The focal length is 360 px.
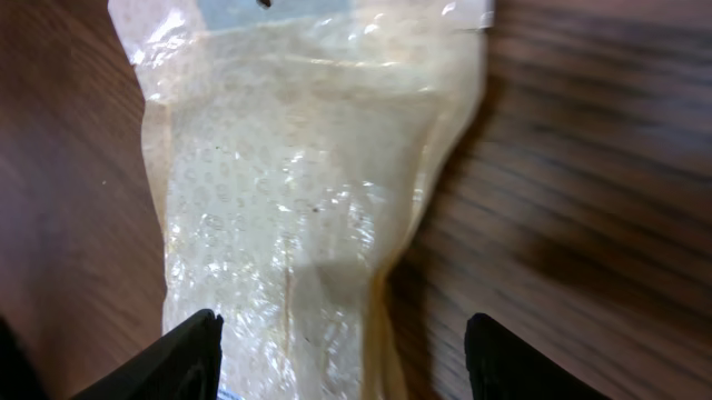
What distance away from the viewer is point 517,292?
0.383 feet

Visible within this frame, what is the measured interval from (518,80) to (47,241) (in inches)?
15.14

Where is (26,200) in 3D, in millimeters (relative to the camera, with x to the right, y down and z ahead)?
(-296, 2, 324)

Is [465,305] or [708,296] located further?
[465,305]

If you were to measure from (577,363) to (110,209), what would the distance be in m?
0.277

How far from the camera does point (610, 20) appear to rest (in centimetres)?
9.6

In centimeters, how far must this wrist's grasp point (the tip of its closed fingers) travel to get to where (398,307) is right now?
4.9

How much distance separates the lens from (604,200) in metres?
0.101

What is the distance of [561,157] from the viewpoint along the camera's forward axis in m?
0.105

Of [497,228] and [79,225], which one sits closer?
[497,228]

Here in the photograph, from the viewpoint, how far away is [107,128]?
234 mm

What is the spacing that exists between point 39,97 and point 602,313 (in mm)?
382

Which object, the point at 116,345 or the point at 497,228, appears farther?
the point at 116,345

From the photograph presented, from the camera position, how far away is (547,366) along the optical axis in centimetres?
6.6

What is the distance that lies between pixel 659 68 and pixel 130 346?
324 millimetres

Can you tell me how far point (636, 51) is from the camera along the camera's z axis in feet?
0.307

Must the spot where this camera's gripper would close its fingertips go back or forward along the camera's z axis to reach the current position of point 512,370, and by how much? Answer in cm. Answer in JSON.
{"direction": "back", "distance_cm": 2.5}

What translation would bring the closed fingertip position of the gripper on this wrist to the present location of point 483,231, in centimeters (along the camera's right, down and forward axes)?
(4.4, -2.4, 2.5)

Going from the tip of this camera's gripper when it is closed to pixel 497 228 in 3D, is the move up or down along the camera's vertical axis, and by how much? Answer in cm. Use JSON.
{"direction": "up", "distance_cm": 2.5}

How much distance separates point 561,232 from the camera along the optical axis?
10.8cm

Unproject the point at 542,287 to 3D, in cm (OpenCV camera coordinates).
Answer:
(6.0, 2.8, 11.3)

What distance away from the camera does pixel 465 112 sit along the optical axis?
11.7cm

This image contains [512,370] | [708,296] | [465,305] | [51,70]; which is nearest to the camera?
[512,370]

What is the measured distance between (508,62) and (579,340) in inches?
3.45

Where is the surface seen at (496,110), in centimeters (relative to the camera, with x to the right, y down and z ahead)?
(4.5, -2.8, 11.3)

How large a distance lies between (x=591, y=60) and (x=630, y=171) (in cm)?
3.2

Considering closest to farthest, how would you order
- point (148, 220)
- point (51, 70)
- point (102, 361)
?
point (148, 220)
point (51, 70)
point (102, 361)
